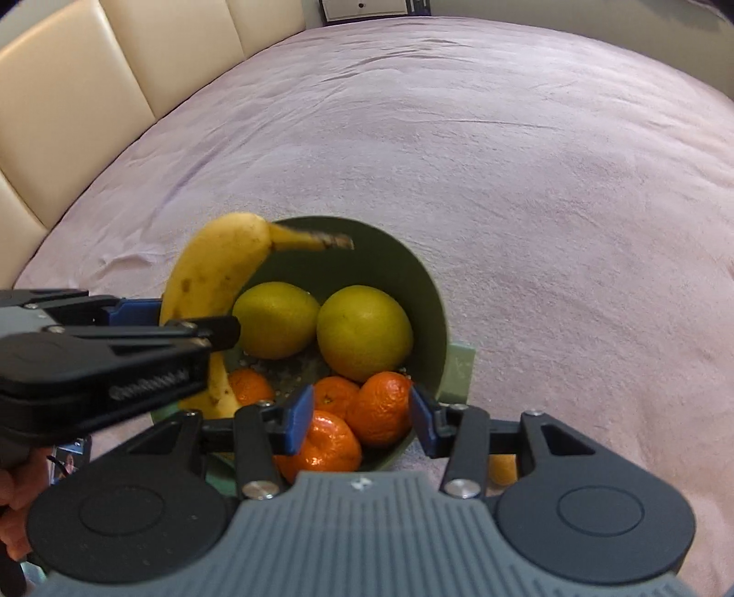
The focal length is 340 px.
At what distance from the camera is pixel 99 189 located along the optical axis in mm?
616

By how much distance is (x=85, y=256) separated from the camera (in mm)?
448

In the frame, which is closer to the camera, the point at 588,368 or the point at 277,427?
the point at 277,427

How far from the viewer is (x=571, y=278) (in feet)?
0.854

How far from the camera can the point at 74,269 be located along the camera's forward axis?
1.434ft

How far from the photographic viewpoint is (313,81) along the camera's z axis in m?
0.653

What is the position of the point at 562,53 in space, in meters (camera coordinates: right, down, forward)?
(0.533, -0.684, 0.607)

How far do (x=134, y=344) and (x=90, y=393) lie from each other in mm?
32

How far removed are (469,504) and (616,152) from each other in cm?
51.4

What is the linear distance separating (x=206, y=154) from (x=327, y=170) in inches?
11.31

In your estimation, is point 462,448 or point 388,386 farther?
point 388,386

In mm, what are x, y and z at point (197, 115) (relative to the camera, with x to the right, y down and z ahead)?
(-425, -496, 706)

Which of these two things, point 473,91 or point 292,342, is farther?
point 473,91

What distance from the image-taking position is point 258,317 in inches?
9.23

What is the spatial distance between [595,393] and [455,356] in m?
0.136

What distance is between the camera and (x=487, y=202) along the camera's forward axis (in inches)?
13.02

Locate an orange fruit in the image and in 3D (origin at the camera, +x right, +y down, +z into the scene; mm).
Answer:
[502, 468], at (79, 91, 170)

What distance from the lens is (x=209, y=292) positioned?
0.554ft

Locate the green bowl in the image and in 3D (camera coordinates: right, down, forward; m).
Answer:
(413, 275), at (0.030, -0.020, 0.207)
